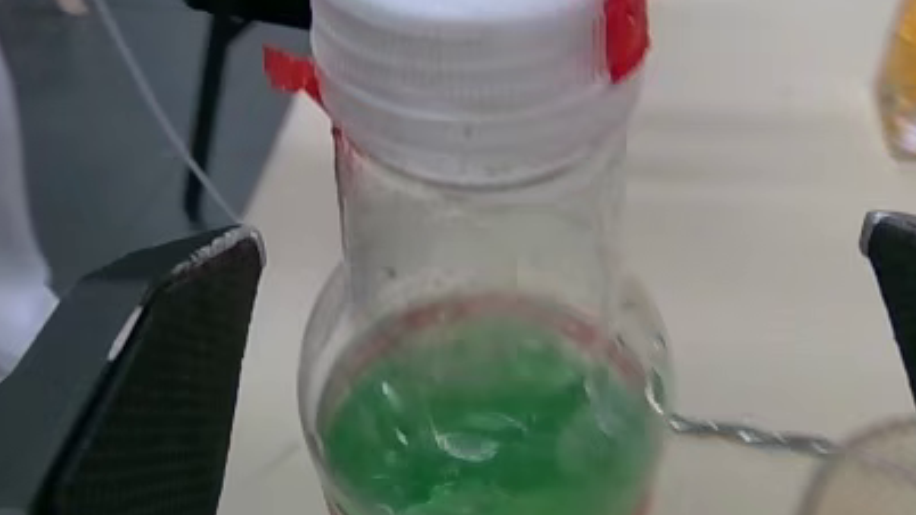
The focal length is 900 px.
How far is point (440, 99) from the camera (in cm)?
9.2
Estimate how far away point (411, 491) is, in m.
0.132
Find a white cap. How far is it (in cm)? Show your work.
Pixel: (459, 55)
Edge pixels: (313, 28), (602, 28)
Apparent span = 602 − 313 = 289 px
Actual span ≈ 3.1 cm
Depth = focal length × actual span / apparent span = 900 × 3.1 / 289 = 9.7 cm
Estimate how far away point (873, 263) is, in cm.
10.4
